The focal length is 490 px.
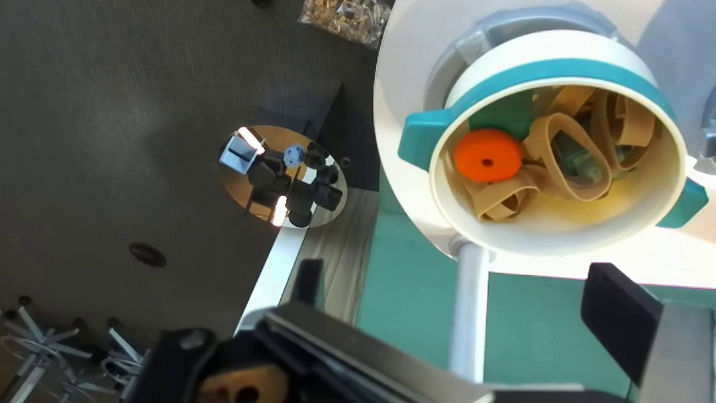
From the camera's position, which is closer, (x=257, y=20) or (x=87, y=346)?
(x=257, y=20)

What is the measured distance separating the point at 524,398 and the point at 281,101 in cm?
178.6

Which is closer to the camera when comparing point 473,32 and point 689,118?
point 473,32

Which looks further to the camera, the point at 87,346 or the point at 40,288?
the point at 87,346

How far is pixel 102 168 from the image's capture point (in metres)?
2.281

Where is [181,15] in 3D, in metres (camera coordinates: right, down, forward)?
(-0.591, -0.625, 1.652)

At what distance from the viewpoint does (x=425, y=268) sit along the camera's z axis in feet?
4.680

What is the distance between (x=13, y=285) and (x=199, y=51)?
8.665 ft

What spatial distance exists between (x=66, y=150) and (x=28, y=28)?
0.597 meters

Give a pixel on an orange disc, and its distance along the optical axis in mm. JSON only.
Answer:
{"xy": [489, 155], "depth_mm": 264}

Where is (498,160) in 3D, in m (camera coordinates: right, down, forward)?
(0.077, -0.022, 0.266)

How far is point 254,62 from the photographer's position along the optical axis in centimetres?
171.1

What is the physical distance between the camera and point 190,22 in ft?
5.458

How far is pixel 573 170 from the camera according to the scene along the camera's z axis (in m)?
0.269

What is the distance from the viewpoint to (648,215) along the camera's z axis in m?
0.244

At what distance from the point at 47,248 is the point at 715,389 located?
3.395m

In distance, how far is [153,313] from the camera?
125.32 inches

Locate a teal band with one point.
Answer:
(555, 68)

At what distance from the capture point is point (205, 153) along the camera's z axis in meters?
2.066
